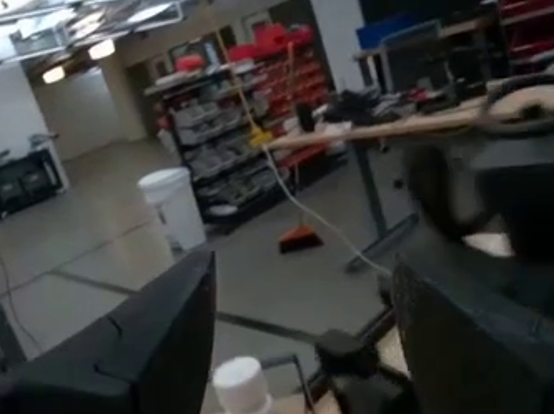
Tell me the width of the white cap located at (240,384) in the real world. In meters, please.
0.031 meters
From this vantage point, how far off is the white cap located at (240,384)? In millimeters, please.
338 millimeters
